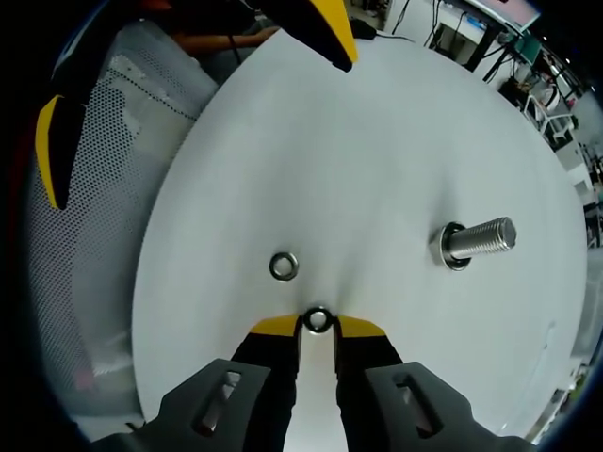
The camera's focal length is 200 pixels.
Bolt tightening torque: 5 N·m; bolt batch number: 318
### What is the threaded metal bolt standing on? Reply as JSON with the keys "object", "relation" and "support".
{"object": "bolt", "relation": "on", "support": "white tabletop"}

### Is the washer at column 318, row 320 located more distant from the camera compared to the surface at column 472, row 160?
no

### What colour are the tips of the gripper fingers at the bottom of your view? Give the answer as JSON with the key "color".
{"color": "yellow"}

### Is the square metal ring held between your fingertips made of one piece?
The ring between your fingertips is round, not square, and I can't tell for sure whether it is one piece.

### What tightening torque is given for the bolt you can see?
The tightening torque given for the bolt is 5 N·m.

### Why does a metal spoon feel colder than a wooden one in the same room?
Metal conducts heat away from your hand faster than wood does, so it feels colder even at the same temperature.

### Next, the distance between the surface at column 297, row 95 and the washer at column 318, row 320. In inches, please.
7.5 in

